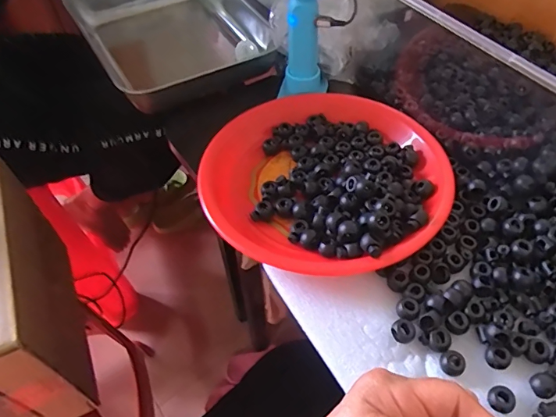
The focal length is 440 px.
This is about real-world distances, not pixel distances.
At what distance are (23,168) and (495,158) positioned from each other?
698mm

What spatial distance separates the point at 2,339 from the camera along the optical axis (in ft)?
1.412

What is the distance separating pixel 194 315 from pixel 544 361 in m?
0.922

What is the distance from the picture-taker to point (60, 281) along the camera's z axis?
0.640 metres

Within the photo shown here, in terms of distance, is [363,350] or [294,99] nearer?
[363,350]

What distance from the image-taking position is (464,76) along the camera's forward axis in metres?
0.487

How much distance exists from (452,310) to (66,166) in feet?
2.203

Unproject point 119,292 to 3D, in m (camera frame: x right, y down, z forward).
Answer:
(-0.361, 0.193, 1.048)

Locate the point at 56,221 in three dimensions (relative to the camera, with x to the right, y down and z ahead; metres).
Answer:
(-0.452, 0.026, 0.947)

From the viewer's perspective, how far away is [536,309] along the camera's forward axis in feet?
1.098

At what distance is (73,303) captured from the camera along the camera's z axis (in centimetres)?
65.1

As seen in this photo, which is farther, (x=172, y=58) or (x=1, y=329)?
(x=172, y=58)

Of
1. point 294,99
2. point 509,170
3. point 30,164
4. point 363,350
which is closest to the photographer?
point 363,350

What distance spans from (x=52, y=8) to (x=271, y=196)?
0.792 metres

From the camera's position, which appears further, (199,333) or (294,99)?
(199,333)

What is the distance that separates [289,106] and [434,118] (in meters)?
0.157

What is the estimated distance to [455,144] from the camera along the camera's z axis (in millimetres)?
435

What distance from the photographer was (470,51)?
0.510 meters

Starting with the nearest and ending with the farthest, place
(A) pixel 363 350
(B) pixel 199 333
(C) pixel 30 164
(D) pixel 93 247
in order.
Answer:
(A) pixel 363 350, (C) pixel 30 164, (D) pixel 93 247, (B) pixel 199 333

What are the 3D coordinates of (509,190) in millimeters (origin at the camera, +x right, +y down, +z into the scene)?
(217, -16, 402)

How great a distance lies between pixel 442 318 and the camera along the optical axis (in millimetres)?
332

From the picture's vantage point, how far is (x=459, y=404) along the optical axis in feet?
0.825

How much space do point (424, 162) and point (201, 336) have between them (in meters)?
0.838
